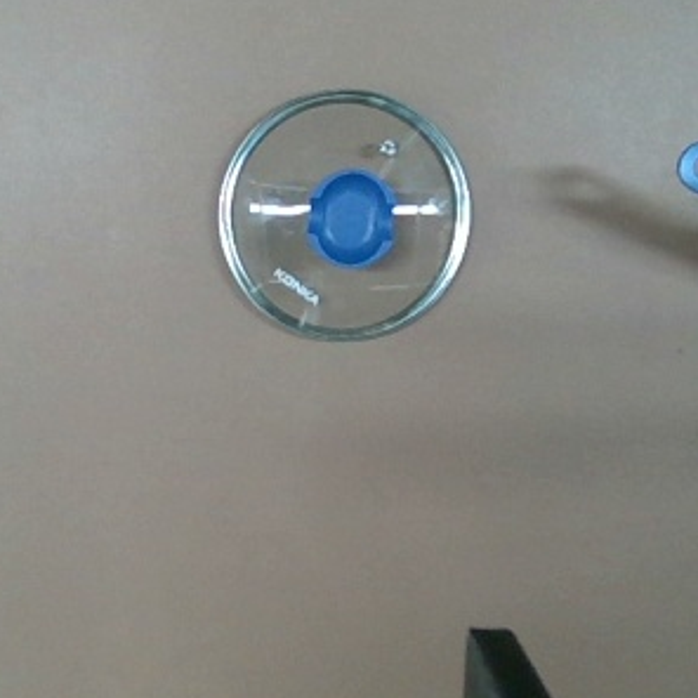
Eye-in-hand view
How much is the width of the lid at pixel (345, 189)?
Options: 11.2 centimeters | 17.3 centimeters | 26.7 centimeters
17.3 centimeters
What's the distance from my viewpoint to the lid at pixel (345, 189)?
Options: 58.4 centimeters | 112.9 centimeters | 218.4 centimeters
58.4 centimeters
